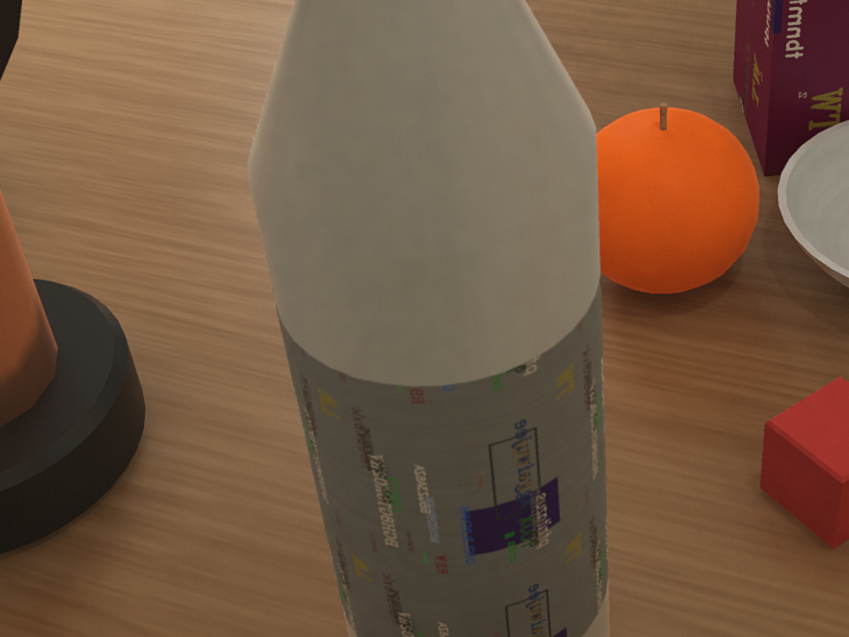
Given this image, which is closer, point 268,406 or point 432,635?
point 432,635

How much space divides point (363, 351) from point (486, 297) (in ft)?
0.10

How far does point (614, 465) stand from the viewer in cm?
49.4

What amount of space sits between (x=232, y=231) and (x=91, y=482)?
152 millimetres

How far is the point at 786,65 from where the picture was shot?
56.7 cm

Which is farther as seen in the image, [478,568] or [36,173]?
[36,173]

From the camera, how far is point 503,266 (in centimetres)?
29.8

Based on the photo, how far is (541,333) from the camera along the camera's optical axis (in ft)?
1.04

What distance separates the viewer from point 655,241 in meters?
0.52

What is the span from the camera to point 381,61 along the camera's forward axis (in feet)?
0.92

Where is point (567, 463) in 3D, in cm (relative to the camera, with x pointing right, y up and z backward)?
(3.4, -3.4, -34.8)

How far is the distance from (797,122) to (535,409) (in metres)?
0.30

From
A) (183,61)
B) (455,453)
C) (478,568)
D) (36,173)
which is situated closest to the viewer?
(455,453)

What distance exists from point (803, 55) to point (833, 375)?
130 millimetres

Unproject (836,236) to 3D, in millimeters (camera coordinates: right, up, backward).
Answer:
(157, 31, -561)

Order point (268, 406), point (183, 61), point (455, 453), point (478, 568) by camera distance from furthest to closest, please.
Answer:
point (183, 61) → point (268, 406) → point (478, 568) → point (455, 453)

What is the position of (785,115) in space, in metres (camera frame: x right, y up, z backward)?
(0.143, 0.080, -0.582)

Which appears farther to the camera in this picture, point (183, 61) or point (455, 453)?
point (183, 61)

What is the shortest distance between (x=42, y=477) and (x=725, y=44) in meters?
0.38

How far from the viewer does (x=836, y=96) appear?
1.893 feet

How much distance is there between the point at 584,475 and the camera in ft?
1.18

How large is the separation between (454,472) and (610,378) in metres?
0.20

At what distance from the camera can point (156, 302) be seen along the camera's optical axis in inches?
22.90
